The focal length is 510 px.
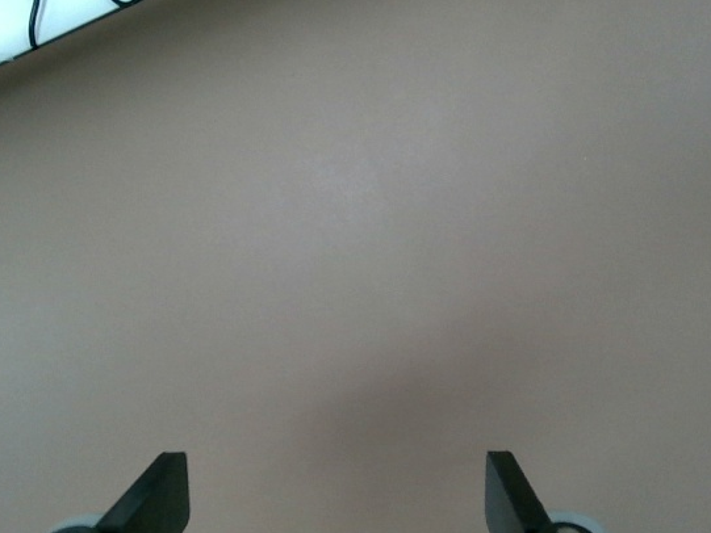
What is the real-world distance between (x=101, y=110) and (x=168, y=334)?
0.265 m

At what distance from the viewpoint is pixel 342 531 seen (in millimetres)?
590

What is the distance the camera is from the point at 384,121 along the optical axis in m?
0.558

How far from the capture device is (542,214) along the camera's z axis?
0.549 meters

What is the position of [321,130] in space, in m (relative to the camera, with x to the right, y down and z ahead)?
(-0.037, -0.150, 0.565)

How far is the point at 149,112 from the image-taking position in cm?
57.9

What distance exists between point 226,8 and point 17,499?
0.630 metres

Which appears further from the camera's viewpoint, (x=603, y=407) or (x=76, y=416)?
(x=76, y=416)

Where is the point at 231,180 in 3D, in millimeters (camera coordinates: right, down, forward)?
(-138, -97, 576)

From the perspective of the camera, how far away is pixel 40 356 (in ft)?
1.995

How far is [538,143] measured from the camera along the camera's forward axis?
1.788 ft

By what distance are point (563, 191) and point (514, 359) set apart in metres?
0.192

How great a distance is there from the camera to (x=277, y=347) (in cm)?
58.4

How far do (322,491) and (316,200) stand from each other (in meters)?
0.337

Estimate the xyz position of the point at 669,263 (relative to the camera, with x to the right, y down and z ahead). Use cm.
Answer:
(34.0, -0.4, 53.8)

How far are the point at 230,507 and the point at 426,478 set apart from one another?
234 mm

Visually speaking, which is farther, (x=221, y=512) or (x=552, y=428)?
(x=221, y=512)

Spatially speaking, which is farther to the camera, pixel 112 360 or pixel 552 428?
pixel 112 360

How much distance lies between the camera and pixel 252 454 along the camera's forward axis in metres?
0.594

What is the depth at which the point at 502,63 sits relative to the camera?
1.783 ft

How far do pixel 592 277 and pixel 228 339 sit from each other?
0.413 meters
